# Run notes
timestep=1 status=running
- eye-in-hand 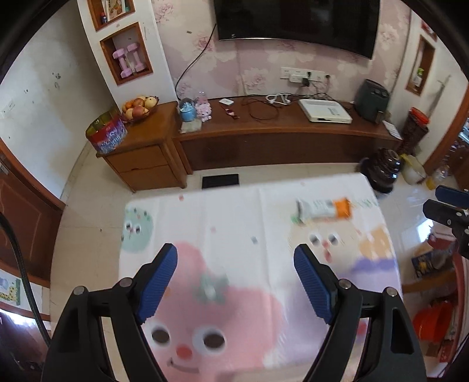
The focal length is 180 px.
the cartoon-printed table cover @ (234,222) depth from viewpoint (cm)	38.1
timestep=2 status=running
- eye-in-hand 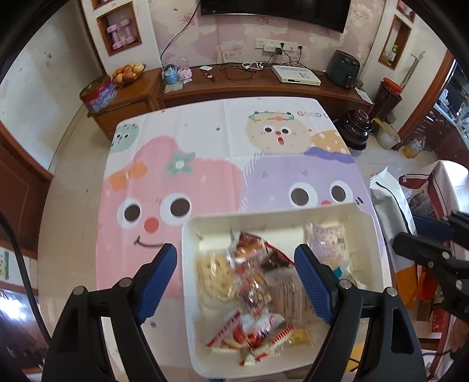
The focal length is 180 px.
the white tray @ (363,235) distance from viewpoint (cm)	26.5
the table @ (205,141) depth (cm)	41.8
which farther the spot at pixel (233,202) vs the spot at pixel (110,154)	spot at pixel (110,154)
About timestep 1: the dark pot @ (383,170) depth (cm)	93.2
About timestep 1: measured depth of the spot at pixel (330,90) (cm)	107.0
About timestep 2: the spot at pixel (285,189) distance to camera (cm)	36.5
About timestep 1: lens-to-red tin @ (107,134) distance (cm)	75.2
